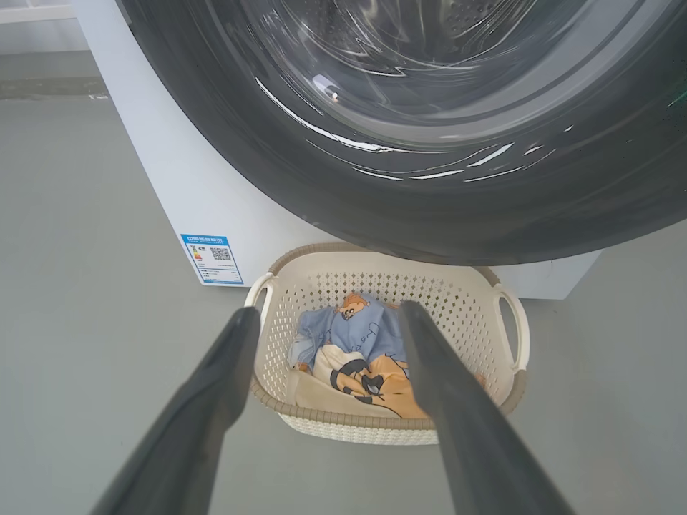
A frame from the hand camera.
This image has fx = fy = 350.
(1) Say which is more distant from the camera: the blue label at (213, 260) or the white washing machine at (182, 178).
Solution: Farther: the blue label
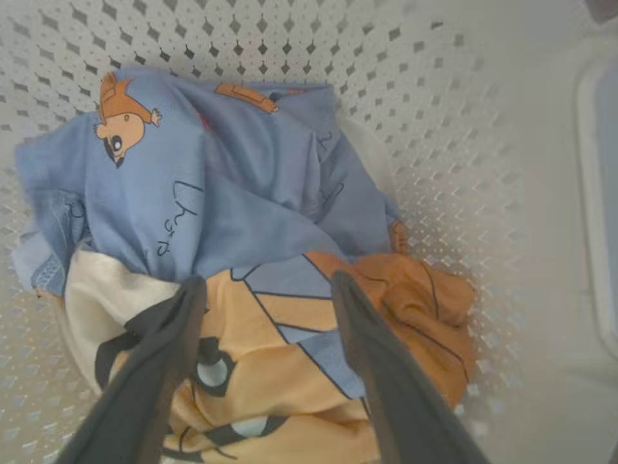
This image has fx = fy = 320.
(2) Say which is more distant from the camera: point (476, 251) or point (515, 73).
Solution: Farther: point (476, 251)
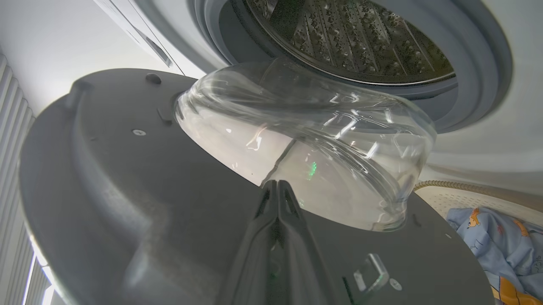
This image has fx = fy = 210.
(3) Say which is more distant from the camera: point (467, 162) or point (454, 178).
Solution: Farther: point (454, 178)
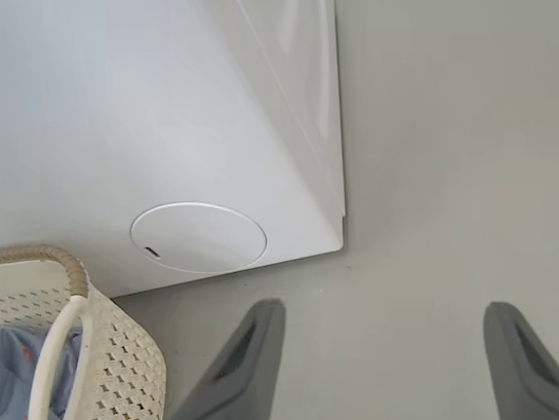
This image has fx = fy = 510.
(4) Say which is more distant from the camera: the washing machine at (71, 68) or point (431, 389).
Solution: Farther: point (431, 389)
